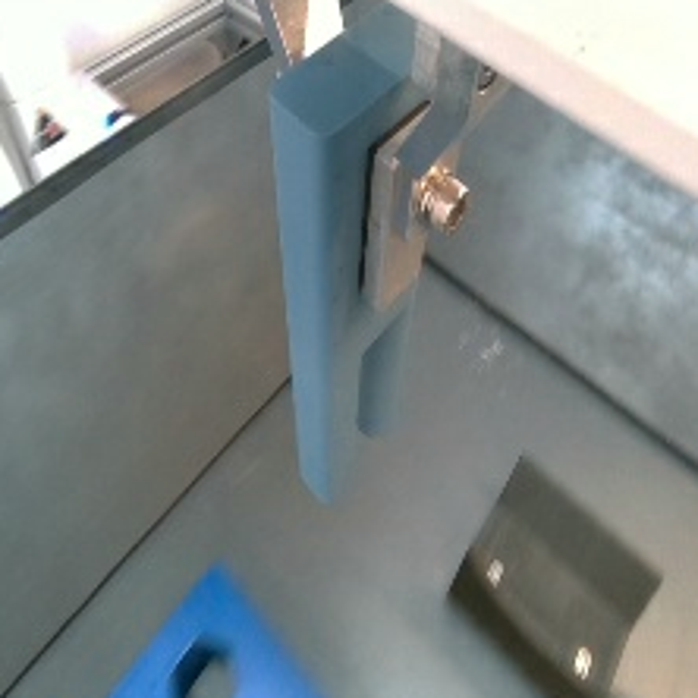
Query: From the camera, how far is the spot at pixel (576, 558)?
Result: I'd estimate 40.7 centimeters.
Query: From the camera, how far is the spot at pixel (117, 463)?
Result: I'd estimate 39.5 centimeters.
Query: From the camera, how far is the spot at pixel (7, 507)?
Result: I'd estimate 34.9 centimeters.
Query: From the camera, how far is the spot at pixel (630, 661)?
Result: I'd estimate 38.7 centimeters.
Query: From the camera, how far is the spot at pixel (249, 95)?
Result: I'd estimate 46.5 centimeters.
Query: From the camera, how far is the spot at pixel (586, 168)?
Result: I'd estimate 50.7 centimeters.
